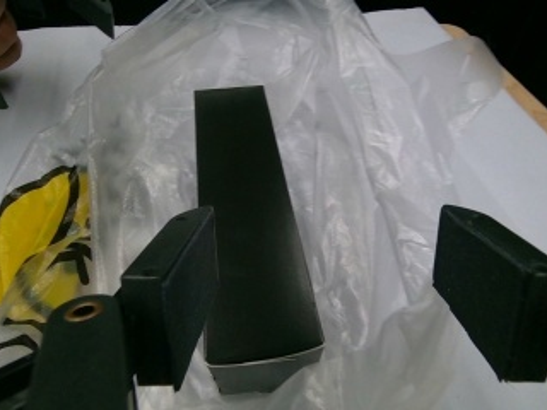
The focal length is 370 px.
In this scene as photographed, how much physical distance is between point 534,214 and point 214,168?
0.247m

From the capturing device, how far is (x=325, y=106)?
0.966ft

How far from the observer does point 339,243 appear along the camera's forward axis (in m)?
0.226

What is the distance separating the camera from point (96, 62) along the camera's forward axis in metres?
0.362

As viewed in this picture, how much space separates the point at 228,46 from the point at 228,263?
19.7cm

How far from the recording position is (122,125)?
249 millimetres

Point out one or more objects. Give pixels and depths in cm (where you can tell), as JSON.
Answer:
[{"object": "bag", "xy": [361, 154]}, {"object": "box", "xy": [253, 248], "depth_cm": 17.5}]

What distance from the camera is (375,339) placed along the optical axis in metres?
0.177

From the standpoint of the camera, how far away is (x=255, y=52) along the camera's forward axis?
30.4 cm

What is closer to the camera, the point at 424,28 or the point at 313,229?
the point at 313,229

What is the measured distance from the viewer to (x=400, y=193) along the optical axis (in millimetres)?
203

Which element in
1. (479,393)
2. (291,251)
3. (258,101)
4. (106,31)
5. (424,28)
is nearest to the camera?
(291,251)

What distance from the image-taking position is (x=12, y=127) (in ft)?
1.000

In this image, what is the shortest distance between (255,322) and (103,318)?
9.8 cm

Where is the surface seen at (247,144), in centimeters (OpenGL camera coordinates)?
(-1.5, 3.6, -22.3)

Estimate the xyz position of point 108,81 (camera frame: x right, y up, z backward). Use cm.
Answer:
(-10.6, 8.0, -24.5)

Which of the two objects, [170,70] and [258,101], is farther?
[170,70]

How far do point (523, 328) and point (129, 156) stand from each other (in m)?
0.233
